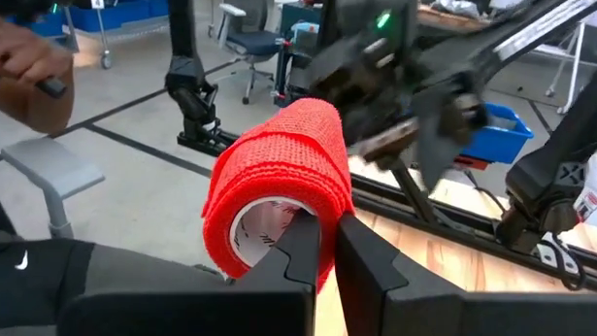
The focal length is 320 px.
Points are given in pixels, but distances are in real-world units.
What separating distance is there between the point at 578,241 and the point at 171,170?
5.998ft

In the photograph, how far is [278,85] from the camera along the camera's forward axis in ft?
8.39

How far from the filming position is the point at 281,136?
115mm

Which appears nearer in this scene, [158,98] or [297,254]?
[297,254]

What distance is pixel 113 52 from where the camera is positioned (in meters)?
3.28

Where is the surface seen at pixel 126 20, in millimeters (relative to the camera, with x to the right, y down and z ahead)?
(-1747, -1495, 3147)

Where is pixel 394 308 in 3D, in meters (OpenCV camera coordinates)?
(0.017, 0.024, 0.054)

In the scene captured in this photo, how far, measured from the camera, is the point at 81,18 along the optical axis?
276.9 centimetres

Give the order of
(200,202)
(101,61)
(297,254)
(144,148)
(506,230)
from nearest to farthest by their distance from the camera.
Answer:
(297,254) → (506,230) → (200,202) → (144,148) → (101,61)

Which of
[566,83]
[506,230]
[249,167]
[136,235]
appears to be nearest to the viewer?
[249,167]

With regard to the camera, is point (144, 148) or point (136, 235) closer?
point (136, 235)

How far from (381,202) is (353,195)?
0.160 ft

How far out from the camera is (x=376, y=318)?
63mm

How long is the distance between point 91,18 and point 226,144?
303.4 cm

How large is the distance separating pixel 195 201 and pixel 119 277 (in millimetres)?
1207

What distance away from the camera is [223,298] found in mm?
34

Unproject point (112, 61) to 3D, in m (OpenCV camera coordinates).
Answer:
(-1.852, -1.056, 3.076)

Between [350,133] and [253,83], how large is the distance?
280.2 cm

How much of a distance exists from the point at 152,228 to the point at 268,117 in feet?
4.44

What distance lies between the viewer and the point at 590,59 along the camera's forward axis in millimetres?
3672

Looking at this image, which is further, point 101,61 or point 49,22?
point 101,61

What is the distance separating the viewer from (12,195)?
155.5 centimetres

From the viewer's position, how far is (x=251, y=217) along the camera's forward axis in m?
0.11
